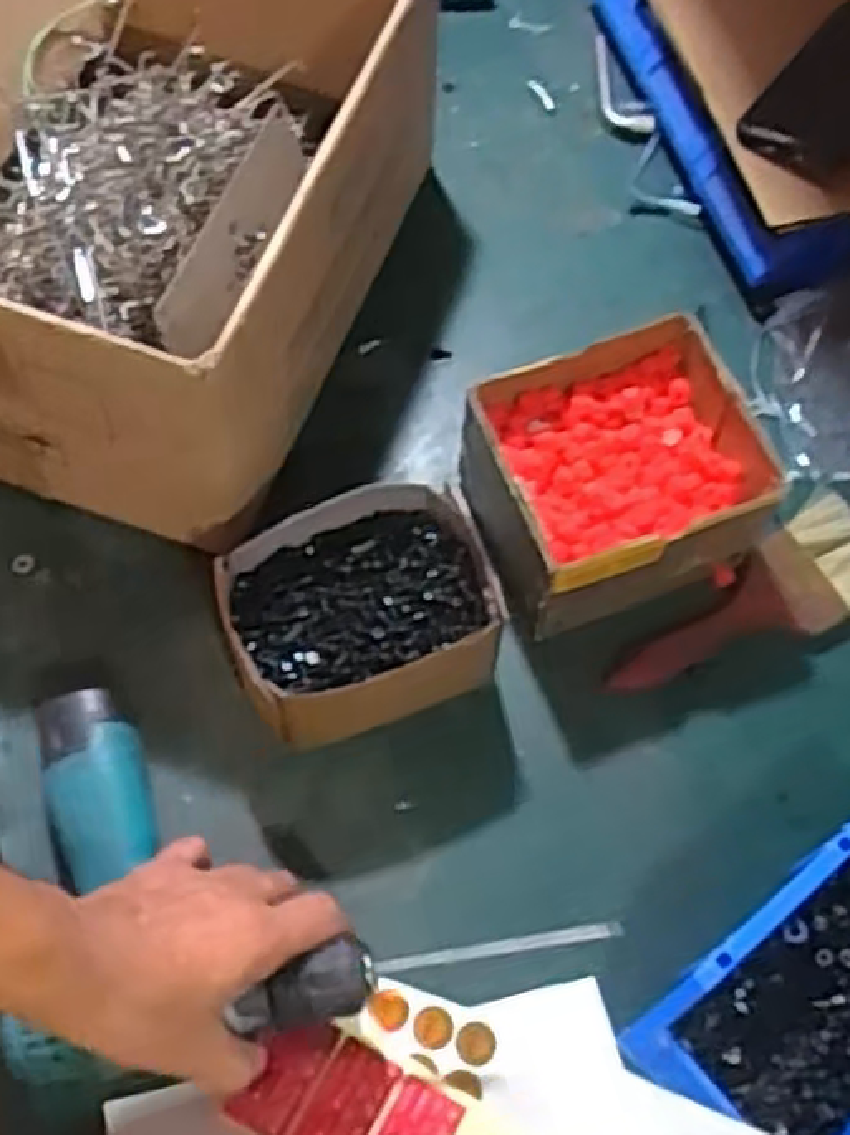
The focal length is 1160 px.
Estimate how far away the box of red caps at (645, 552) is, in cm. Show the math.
Endpoints: (479, 531), (755, 420)
True size ≈ 18.1 cm
Apparent size = sqrt((755 - 479)^2 + (531 - 420)^2) = 297 px
Depth = focal length * true size / apparent size = 1160 * 18.1 / 297 = 70.7 cm
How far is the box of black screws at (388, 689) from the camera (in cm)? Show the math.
Endpoints: (233, 669), (491, 564)
True size ≈ 16.1 cm
Apparent size = sqrt((491 - 233)^2 + (669 - 564)^2) = 279 px
Depth = focal length * true size / apparent size = 1160 * 16.1 / 279 = 66.9 cm
